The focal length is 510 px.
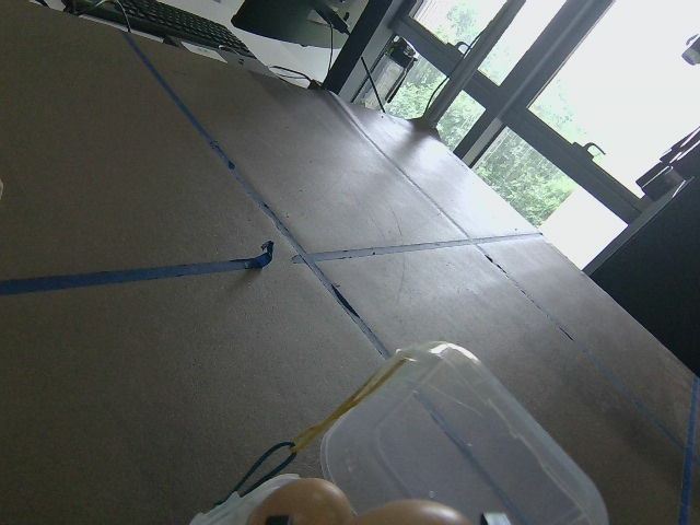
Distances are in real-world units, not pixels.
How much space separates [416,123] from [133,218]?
0.985 m

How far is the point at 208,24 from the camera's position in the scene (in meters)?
1.098

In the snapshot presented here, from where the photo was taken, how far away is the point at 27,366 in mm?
245

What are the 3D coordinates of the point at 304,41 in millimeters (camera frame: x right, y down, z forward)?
(-91, -443, 1003)

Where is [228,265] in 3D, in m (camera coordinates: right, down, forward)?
(-0.095, 0.000, 0.397)

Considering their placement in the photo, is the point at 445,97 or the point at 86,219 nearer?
the point at 86,219

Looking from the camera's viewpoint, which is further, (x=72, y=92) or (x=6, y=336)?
(x=72, y=92)

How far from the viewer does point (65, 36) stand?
529 millimetres

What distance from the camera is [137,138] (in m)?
0.460

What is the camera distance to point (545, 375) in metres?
0.589

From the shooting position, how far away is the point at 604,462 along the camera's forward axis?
0.512 m

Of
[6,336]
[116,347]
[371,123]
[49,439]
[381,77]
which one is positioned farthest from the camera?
[381,77]

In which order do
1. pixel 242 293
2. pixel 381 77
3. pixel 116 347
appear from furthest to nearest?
pixel 381 77 > pixel 242 293 > pixel 116 347

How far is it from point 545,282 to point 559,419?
15.42 inches

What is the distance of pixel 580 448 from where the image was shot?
505 mm

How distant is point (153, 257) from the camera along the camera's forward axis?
0.354m

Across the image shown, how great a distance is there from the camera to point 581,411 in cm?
57.3

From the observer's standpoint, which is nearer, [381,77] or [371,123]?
[371,123]

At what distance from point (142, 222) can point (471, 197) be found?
767 mm

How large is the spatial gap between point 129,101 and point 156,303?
0.277 meters

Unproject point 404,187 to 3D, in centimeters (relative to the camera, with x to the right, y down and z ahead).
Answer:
(8.5, -12.4, 81.1)

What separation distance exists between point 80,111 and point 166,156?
0.259 ft

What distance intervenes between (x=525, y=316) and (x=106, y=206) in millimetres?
542
